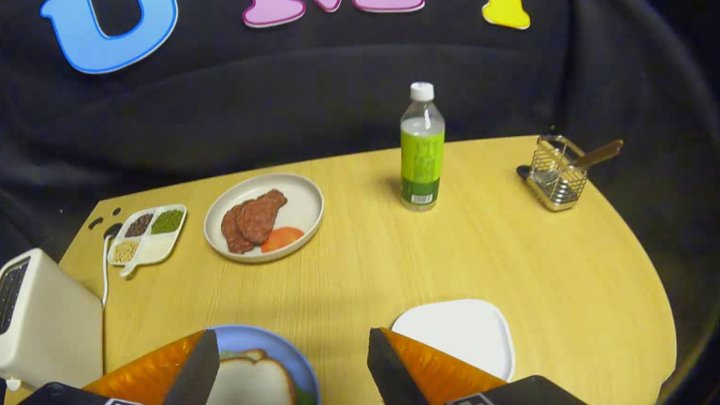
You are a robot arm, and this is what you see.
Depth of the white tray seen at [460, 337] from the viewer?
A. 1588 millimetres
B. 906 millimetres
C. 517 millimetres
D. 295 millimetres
D.
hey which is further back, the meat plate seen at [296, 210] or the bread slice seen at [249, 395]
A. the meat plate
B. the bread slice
A.
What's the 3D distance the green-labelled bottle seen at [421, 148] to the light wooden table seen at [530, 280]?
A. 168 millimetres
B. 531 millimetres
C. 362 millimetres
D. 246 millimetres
D.
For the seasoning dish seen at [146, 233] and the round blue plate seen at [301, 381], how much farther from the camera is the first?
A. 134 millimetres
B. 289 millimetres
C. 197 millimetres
C.
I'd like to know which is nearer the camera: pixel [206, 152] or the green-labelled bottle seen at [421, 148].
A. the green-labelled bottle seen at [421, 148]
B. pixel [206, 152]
A.
